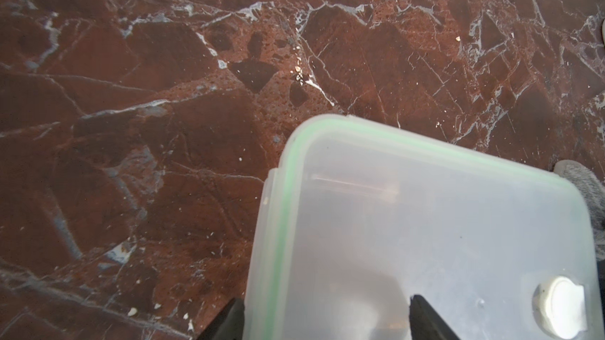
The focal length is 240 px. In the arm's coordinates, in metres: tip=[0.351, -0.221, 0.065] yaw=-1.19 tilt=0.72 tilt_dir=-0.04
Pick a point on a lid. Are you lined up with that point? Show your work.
Lid: at (490, 231)
Where the gripper would land if lowered vertically: (293, 274)
Gap right in the image ≈ 0.099 m
Gap up in the image ≈ 0.027 m
Image right, in the arm's axes = (cos(yaw), sin(yaw)) = (cos(-1.19), sin(-1.19)) = (0.372, -0.928)
Image up, in the arm's axes = (-sin(yaw), cos(yaw)) = (0.928, 0.372)
Move = gap right × image right + gap up × image up = 0.099 × (0.372, -0.928) + 0.027 × (0.928, 0.372) = (0.062, -0.082) m
New position = tip + move = (0.351, -0.221) + (0.062, -0.082) = (0.413, -0.303) m
Distance to move = √(0.062² + (-0.082)²) = 0.103 m
Lined up (within 0.02 m)? 0.103 ≥ 0.02, so no
